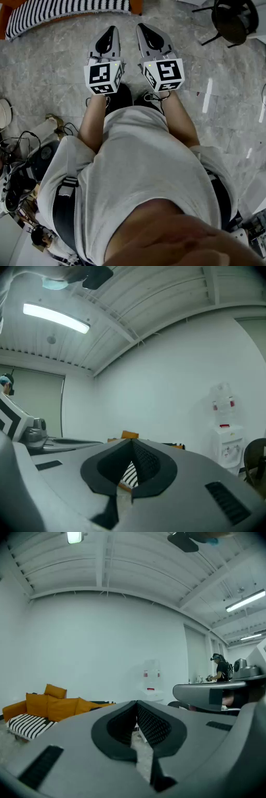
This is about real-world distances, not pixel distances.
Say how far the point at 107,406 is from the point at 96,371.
4.2 feet
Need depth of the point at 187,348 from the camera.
3.3 feet
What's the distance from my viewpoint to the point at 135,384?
5.1 feet
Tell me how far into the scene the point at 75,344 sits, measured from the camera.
4.6 feet
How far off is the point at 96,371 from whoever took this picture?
7.9 feet
